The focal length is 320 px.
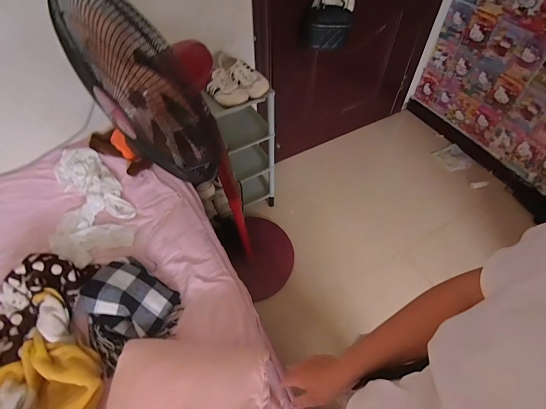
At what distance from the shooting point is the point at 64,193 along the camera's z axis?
1.143 meters

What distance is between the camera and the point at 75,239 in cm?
103.3

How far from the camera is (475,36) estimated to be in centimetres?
164.2

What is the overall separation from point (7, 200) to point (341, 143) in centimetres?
169.7

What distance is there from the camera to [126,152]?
1206mm

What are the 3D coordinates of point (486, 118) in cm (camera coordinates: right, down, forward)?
(113.9, -46.1, 173.4)

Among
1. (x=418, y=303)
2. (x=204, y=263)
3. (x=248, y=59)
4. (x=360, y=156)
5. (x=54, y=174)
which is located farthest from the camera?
(x=360, y=156)

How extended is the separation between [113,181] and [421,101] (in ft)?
6.279

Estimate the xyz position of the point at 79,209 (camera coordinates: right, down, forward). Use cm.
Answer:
(-65.4, 1.7, 109.7)

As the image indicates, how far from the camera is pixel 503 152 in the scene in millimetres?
1747

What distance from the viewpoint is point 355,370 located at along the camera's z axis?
0.480 m

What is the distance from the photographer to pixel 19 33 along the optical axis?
3.778ft

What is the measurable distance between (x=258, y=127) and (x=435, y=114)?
1270mm

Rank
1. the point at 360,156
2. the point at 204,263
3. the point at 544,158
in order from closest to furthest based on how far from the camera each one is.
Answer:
1. the point at 204,263
2. the point at 544,158
3. the point at 360,156

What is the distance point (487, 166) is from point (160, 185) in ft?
5.856

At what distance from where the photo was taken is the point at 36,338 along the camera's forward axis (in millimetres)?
805

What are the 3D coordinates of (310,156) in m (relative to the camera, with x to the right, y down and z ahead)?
(0.236, -0.299, 2.027)

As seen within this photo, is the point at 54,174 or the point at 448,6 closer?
the point at 54,174

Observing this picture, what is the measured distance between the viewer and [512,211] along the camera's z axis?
5.670ft

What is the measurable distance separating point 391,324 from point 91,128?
1.253m

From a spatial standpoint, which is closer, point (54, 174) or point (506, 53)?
point (54, 174)

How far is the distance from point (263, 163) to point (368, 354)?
1.219 meters

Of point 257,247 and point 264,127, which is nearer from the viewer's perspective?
point 264,127
